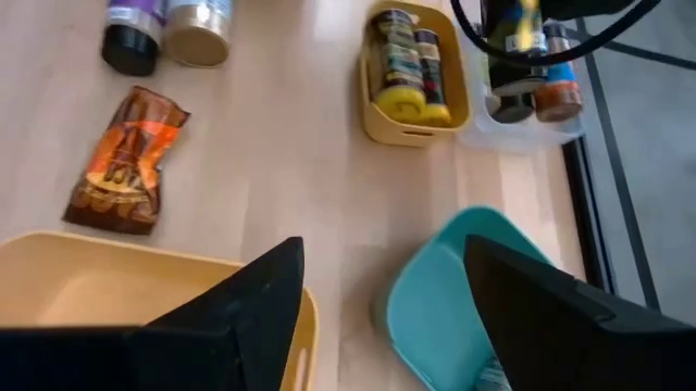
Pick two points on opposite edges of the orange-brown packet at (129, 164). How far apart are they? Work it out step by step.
Actual span: about 12.1 cm
Endpoints: (105, 229), (156, 93)
Apparent span = sqrt((156 - 105)^2 + (229 - 93)^2) = 145 px
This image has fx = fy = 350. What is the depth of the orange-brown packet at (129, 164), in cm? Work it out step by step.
Depth = focal length * actual span / apparent span = 350 * 12.1 / 145 = 29.2 cm
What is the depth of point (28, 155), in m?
0.294
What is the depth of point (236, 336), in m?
0.059
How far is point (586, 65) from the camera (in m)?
1.907
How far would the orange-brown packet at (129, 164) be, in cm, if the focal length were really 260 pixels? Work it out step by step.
Depth = focal length * actual span / apparent span = 260 * 12.1 / 145 = 21.7 cm
